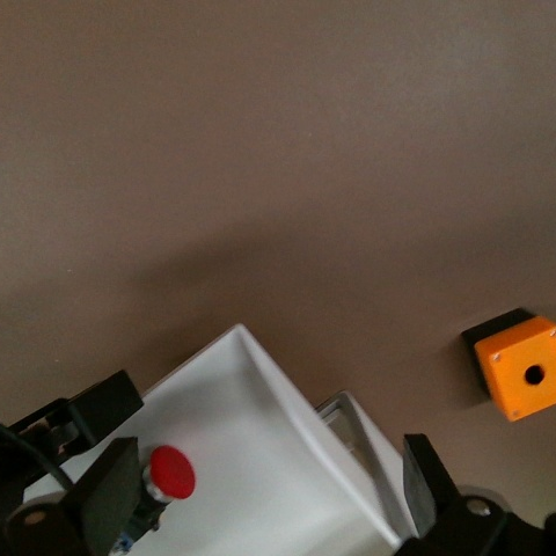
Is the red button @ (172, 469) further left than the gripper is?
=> yes
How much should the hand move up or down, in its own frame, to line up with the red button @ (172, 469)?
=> down by 100mm
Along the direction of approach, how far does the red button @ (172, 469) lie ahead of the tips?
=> 158mm
